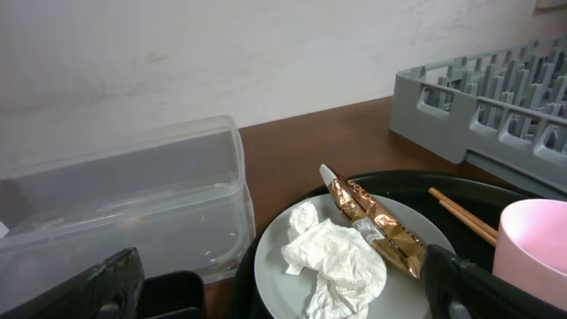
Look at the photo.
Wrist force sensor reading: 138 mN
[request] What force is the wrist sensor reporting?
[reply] The wrist sensor is reporting 138 mN.
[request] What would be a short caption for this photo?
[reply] Tabletop clutter awaiting a robot gripper
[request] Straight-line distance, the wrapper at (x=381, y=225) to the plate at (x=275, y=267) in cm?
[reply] 11.6 centimetres
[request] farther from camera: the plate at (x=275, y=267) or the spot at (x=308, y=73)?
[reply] The spot at (x=308, y=73)
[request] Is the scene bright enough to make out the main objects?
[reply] Yes, they're clearly visible.
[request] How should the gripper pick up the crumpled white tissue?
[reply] Pinch it gently from above.
